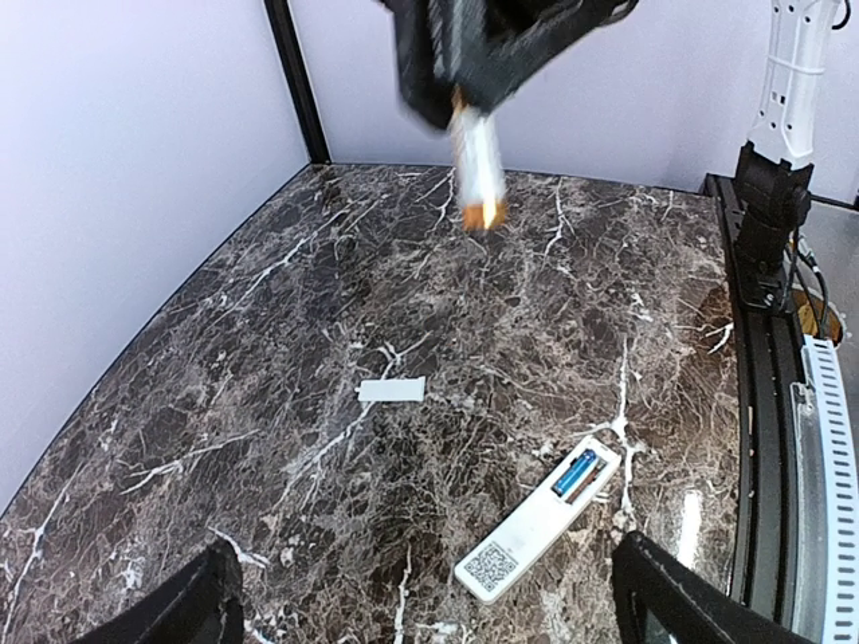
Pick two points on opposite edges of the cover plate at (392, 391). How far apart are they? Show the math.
Physical span ≈ 6.4 cm
Opposite edges: (357, 389), (424, 389)
Apparent span = 424 − 357 = 67 px
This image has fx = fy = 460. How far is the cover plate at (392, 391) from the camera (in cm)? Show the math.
Depth = focal length × physical span ÷ apparent span = 460 × 6.4 ÷ 67 = 43.9 cm
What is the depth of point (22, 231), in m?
0.397
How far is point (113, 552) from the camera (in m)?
0.332
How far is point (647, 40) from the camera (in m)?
0.521
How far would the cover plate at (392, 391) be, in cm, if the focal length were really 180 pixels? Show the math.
Depth = focal length × physical span ÷ apparent span = 180 × 6.4 ÷ 67 = 17.2 cm
